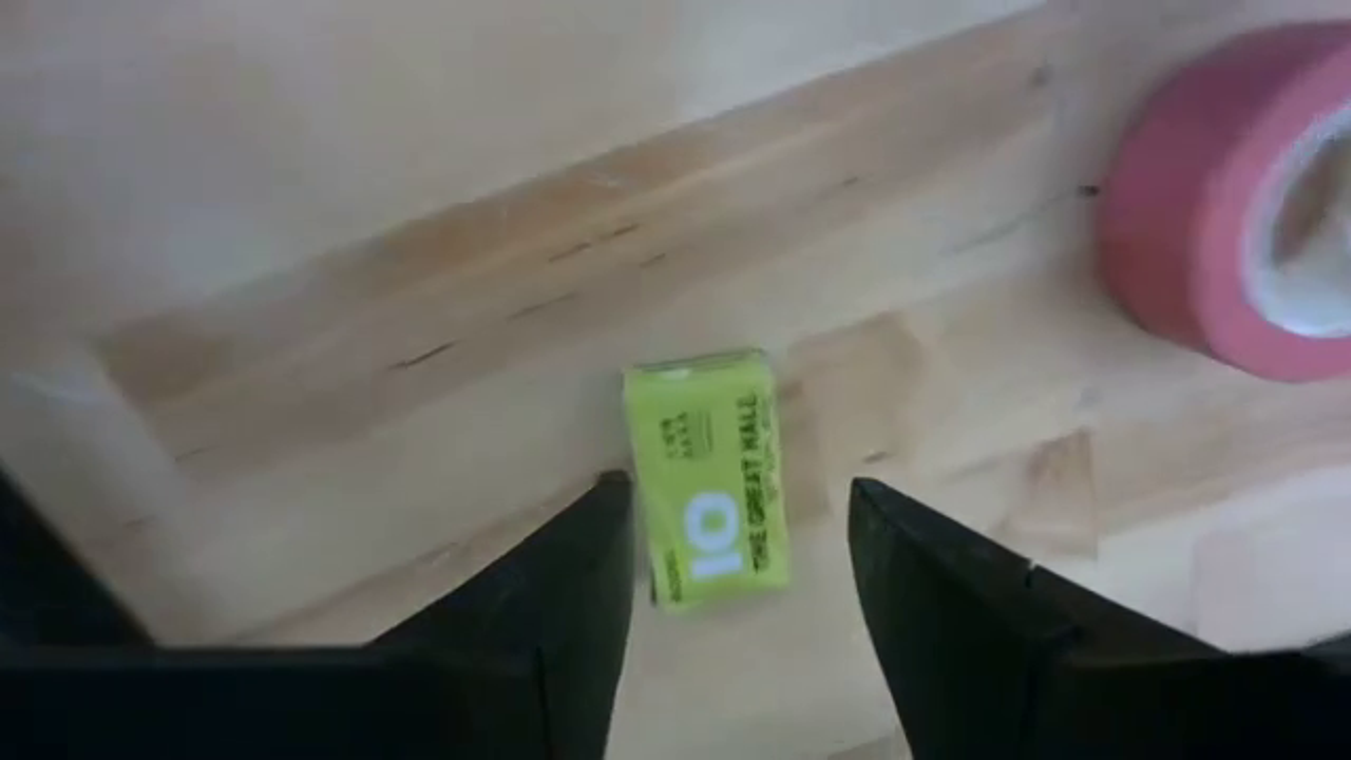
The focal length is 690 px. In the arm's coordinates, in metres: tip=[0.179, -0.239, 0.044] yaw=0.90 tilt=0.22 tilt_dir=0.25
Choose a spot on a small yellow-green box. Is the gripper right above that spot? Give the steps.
Small yellow-green box: at (697, 400)
Spot straight below the gripper: (709, 421)
Offset right in the image ≈ -0.002 m
Offset up in the image ≈ 0.004 m
Image right, in the arm's axes = (cos(yaw), sin(yaw)) = (cos(0.90), sin(0.90)) = (0.622, 0.783)
Image up, in the arm's axes = (-sin(yaw), cos(yaw)) = (-0.783, 0.622)
Move = offset right * image right + offset up * image up = -0.002 * (0.622, 0.783) + 0.004 * (-0.783, 0.622) = (-0.004, 0.001) m
New position = tip + move = (0.179, -0.239) + (-0.004, 0.001) = (0.175, -0.238) m
Length of the move = sqrt((-0.004)^2 + 0.001^2) = 0.004 m
Lined up (within 0.02 m)? 0.004 < 0.02, so yes
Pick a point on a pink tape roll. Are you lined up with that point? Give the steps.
Pink tape roll: at (1231, 129)
Spot straight below the gripper: (709, 421)
Offset right in the image ≈ 0.091 m
Offset up in the image ≈ 0.052 m
Image right, in the arm's axes = (cos(yaw), sin(yaw)) = (cos(0.90), sin(0.90)) = (0.622, 0.783)
Image up, in the arm's axes = (-sin(yaw), cos(yaw)) = (-0.783, 0.622)
Move = offset right * image right + offset up * image up = 0.091 * (0.622, 0.783) + 0.052 * (-0.783, 0.622) = (0.016, 0.104) m
New position = tip + move = (0.179, -0.239) + (0.016, 0.104) = (0.195, -0.135) m
Length of the move = sqrt(0.016^2 + 0.104^2) = 0.105 m
Lined up (within 0.02 m)? 0.105 >= 0.02, so no
